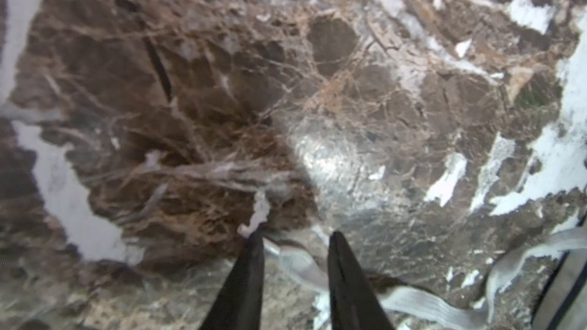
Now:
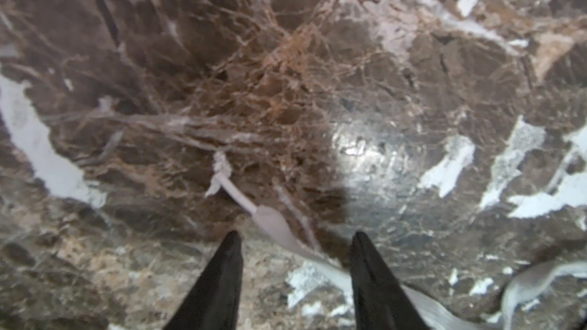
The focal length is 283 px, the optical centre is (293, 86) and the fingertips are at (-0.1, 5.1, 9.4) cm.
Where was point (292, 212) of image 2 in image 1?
[322, 238]
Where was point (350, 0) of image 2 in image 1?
[377, 49]
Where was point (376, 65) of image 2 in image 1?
[395, 101]
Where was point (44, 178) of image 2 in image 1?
[77, 243]
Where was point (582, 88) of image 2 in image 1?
[539, 107]
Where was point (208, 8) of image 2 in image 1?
[258, 61]
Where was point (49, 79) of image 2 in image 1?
[94, 140]
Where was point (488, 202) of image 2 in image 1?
[476, 205]
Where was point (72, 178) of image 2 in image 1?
[109, 238]
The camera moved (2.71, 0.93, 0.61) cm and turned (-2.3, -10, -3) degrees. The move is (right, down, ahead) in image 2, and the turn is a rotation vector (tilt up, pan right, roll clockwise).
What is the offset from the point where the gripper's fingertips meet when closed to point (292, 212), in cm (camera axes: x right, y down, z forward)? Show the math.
Match in image 1: (322, 238)
Lens distortion: small
With the camera's turn undone = (322, 238) rotated by (2.3, 10, 3) degrees = (364, 231)
Shift in x = 364 − 292 = 72 px
Pixels from centre = 364 − 293 = 71 px
Depth = (focal length × move right − pixels from centre × move ahead) ÷ shift = (283 × 2.71 − 71 × 0.61) ÷ 72 = (766.93 − 43.31) ÷ 72 = 723.62 ÷ 72 = 10.1 cm
Right of the camera ≈ 0.0 cm
Down from the camera ≈ 4.2 cm
From the fingertips = (right, down, depth) − fingertips = (0.0, 4.2, 10.1) − (-0.1, 5.1, 9.4) = (0.1, -0.9, 0.7) cm
Between the fingers? maybe
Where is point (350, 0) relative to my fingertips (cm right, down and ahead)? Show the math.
Match in image 1: (377, 49)
Lens distortion: small
With the camera's turn undone = (377, 49) rotated by (2.3, 10, 3) degrees = (437, 40)
Shift in x = 437 − 350 = 87 px
Pixels from centre = 437 − 293 = 144 px
Depth = (focal length × move right − pixels from centre × move ahead) ÷ shift = (283 × 2.71 − 144 × 0.61) ÷ 87 = (766.93 − 87.84) ÷ 87 = 679.09 ÷ 87 = 7.8 cm
Right of the camera ≈ 1.6 cm
Down from the camera ≈ -2.2 cm
From the fingertips = (right, down, depth) − fingertips = (1.6, -2.2, 7.8) − (-0.1, 5.1, 9.4) = (1.7, -7.3, -1.6) cm
Between the fingers? no
